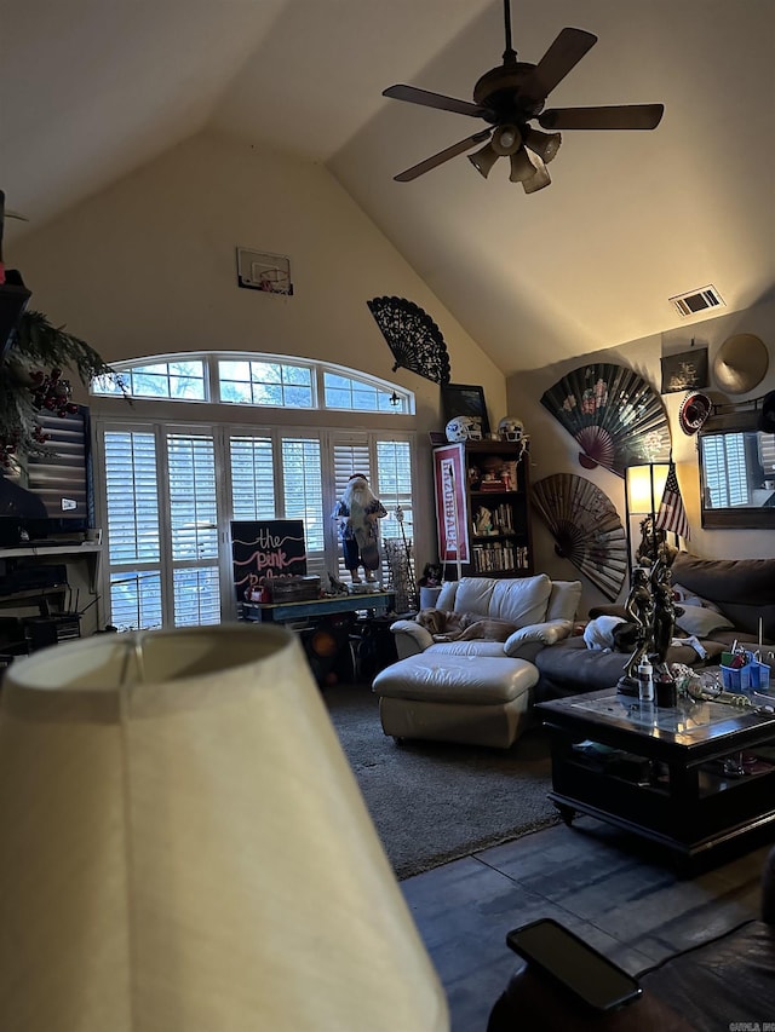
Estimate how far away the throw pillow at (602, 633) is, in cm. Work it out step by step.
Edge pixels: (587, 623), (626, 623)
Actual size: about 22.6 cm
Size in pixels = 626 - 587 = 39 px
Focal length: about 710 px
Distance = focal length * actual size / size in pixels = 710 * 22.6 / 39 = 411.4 cm
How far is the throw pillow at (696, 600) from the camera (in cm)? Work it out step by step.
Edge pixels: (672, 587), (719, 612)
Actual size: about 34.5 cm
Size in pixels = sqrt((719 - 672)^2 + (612 - 587)^2) = 53 px
Distance = focal length * actual size / size in pixels = 710 * 34.5 / 53 = 462.2 cm
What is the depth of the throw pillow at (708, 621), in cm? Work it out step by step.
Edge pixels: (676, 617), (732, 628)
Actual size: about 34.2 cm
Size in pixels = sqrt((732 - 676)^2 + (628 - 617)^2) = 57 px
Distance = focal length * actual size / size in pixels = 710 * 34.2 / 57 = 426.0 cm
